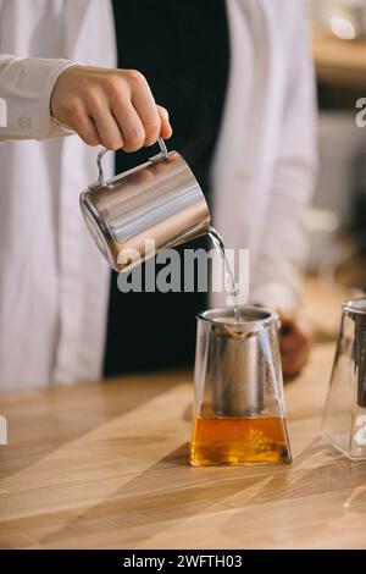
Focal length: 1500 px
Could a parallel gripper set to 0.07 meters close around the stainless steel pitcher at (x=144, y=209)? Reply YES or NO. NO
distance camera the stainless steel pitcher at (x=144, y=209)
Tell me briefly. The stainless steel pitcher at (x=144, y=209) is at a depth of 1.26 meters.
